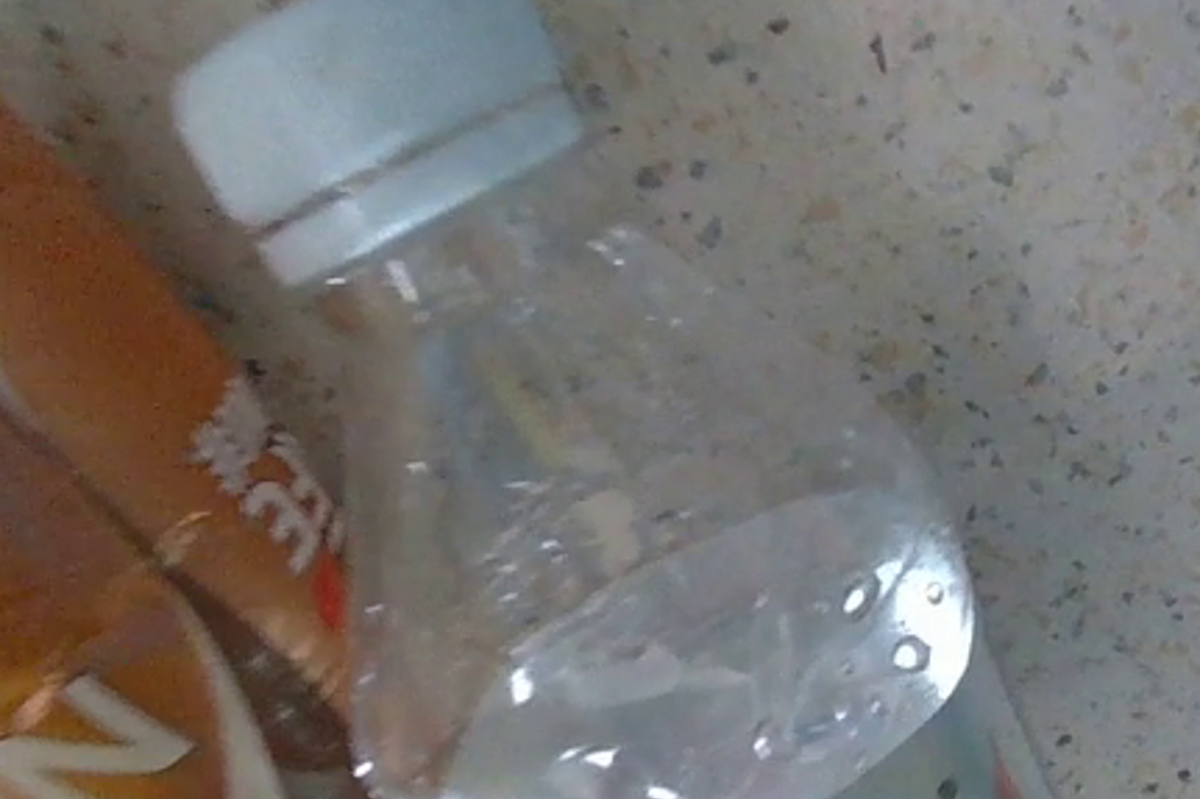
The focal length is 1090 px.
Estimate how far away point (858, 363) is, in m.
0.141
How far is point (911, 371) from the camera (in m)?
0.142
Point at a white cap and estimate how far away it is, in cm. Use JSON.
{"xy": [396, 96], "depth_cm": 8.3}
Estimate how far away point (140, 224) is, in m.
0.131
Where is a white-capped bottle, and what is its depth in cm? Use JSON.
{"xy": [686, 725], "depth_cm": 9.1}
